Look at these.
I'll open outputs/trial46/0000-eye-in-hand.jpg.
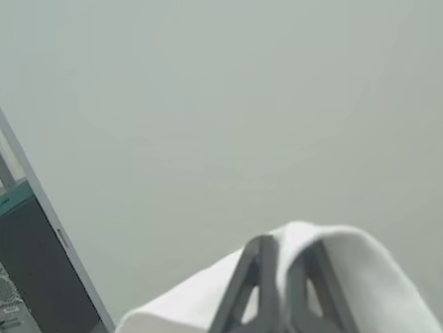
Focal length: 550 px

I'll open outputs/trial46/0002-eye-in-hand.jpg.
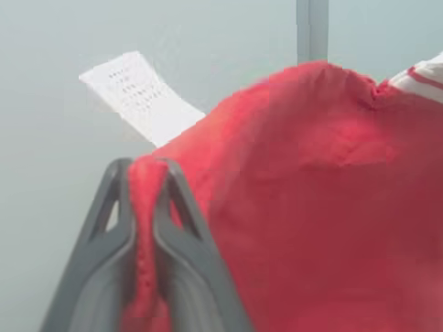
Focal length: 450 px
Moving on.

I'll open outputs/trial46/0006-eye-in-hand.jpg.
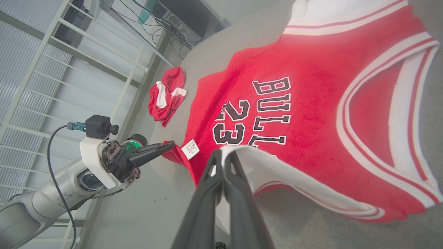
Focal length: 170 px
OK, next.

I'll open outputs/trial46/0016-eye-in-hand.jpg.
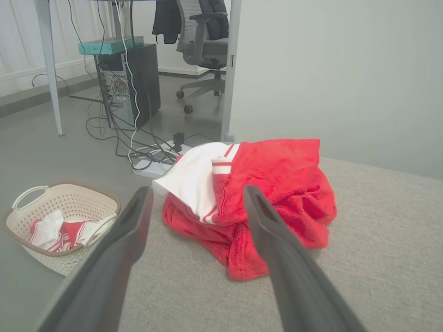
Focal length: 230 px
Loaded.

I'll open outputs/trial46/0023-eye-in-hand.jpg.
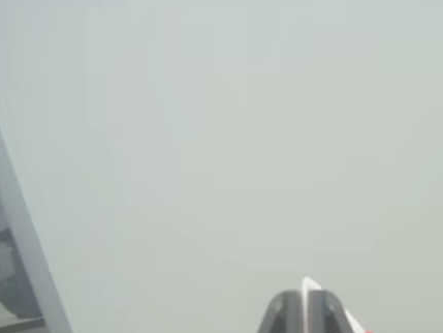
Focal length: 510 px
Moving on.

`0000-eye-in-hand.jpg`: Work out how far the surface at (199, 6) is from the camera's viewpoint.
570 mm
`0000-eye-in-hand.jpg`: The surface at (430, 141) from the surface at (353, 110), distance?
81 mm
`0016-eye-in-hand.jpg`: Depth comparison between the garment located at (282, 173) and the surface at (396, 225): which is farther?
The surface at (396, 225)
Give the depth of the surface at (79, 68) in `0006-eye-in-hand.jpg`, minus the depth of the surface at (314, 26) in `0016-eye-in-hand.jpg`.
909 mm
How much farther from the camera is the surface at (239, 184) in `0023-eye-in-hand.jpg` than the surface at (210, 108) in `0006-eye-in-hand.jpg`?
168 mm
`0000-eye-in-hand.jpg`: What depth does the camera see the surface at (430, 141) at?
526 mm
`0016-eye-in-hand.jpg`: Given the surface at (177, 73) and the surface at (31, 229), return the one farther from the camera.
The surface at (177, 73)
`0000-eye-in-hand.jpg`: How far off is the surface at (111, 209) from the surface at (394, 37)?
436 mm
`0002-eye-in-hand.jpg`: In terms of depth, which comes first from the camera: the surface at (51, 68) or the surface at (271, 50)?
The surface at (51, 68)
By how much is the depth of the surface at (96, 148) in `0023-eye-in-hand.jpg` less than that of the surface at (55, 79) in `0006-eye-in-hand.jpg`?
833 mm
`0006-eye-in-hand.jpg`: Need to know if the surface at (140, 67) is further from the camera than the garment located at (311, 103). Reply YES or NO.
YES
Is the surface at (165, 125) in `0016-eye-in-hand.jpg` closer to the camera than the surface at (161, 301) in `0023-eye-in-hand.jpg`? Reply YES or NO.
NO
